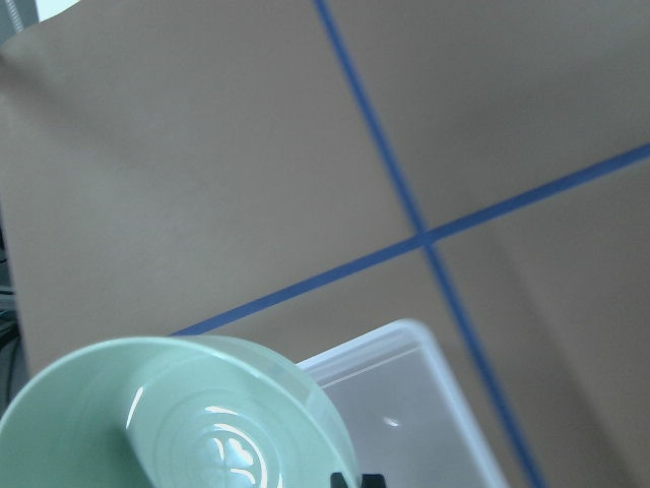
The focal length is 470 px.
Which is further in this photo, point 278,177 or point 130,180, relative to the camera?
point 130,180

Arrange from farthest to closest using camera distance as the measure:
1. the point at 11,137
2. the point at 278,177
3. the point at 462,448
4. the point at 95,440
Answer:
the point at 11,137, the point at 278,177, the point at 462,448, the point at 95,440

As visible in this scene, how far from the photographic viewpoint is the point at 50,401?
175mm

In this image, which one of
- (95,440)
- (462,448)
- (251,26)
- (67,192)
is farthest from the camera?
(67,192)

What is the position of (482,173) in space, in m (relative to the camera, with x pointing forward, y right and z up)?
(0.360, 0.120, 0.056)

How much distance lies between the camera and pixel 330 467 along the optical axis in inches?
7.48

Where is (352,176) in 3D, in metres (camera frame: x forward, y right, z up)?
(0.391, 0.023, 0.058)

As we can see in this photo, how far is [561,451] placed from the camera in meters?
0.314

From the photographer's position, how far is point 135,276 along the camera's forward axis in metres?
0.435

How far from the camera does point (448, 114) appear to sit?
376mm

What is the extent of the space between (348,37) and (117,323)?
0.331m

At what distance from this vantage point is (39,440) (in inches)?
6.81

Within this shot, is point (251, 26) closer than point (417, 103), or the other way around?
point (417, 103)

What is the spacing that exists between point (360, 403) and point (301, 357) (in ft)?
0.191

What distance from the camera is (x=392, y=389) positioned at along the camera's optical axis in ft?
1.153

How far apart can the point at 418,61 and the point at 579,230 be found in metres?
0.184

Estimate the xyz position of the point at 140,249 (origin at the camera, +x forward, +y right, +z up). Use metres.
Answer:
(0.439, -0.171, -0.003)

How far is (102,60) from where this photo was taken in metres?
0.493

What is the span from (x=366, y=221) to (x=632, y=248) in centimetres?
18.8

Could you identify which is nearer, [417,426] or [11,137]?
[417,426]

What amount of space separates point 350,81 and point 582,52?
0.589 ft

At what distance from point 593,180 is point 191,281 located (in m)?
0.330

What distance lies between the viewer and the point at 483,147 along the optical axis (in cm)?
36.4
